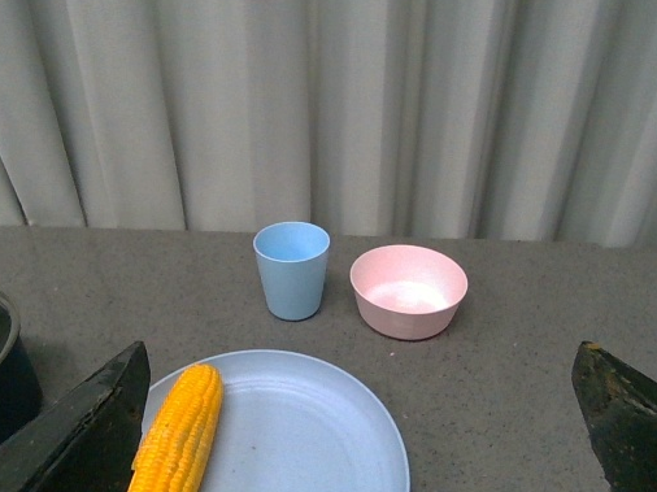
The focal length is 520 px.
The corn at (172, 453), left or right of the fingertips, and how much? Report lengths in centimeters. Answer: left 10.0 centimeters
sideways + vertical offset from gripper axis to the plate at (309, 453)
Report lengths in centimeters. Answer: left 0.8 centimeters / down 27.2 centimeters
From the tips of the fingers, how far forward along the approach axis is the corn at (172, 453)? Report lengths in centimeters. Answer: 15.0 centimeters
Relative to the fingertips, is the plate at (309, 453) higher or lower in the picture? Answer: lower
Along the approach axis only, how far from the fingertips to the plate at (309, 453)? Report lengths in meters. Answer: 0.184 meters
